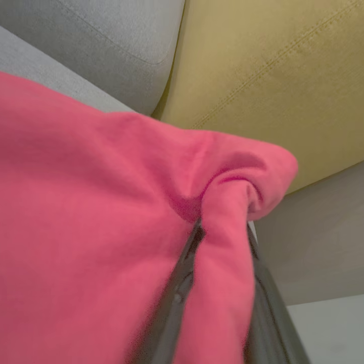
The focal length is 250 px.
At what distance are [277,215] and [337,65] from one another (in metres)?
0.330

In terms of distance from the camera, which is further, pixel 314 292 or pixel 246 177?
pixel 314 292

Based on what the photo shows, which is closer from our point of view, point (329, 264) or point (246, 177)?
point (246, 177)

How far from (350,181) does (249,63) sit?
299 mm

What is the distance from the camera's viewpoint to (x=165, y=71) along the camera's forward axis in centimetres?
48.9

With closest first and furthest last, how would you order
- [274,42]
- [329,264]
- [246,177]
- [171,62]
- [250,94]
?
1. [246,177]
2. [274,42]
3. [250,94]
4. [329,264]
5. [171,62]

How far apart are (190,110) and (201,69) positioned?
0.237 feet

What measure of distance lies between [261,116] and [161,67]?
8.48 inches

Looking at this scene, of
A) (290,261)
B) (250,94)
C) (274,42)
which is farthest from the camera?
(290,261)

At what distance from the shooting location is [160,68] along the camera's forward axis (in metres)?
0.472

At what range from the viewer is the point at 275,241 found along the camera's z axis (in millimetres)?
514

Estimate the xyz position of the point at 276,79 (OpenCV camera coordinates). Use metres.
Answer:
(0.127, -0.138, 0.329)

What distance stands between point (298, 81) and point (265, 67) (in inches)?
1.88

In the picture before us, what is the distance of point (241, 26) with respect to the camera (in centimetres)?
38.1

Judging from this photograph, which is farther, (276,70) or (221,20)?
(221,20)

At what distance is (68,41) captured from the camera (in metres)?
0.369

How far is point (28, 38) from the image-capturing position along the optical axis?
35.4cm

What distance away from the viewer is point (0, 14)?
337 millimetres

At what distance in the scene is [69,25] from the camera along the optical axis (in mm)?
364

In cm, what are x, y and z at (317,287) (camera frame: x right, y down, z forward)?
(25.6, 20.0, 42.8)

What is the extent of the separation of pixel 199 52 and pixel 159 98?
0.357ft

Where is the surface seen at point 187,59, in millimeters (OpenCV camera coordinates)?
(12, -227, 486)

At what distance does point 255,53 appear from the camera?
0.338 meters
